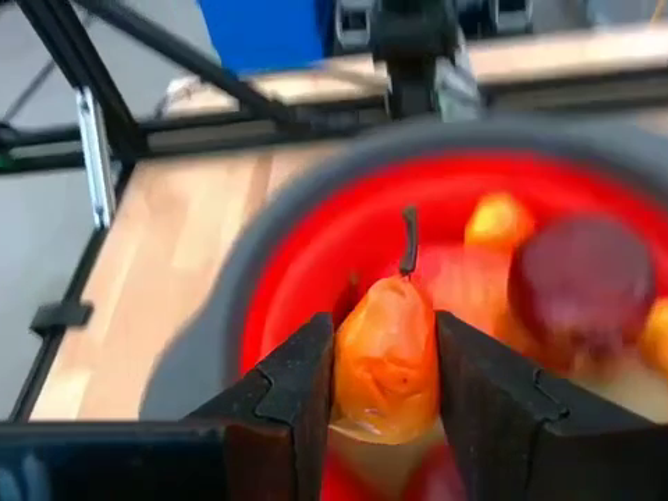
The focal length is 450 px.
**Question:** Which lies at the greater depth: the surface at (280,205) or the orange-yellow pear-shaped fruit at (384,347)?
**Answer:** The surface at (280,205)

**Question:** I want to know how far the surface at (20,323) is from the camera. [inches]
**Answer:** Roughly 59.1 inches

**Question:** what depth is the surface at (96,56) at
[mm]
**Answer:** Roughly 489 millimetres

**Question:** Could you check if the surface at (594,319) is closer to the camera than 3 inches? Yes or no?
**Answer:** No

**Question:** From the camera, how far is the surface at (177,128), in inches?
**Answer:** Roughly 23.3 inches

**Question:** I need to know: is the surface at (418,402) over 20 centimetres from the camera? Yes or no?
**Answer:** No

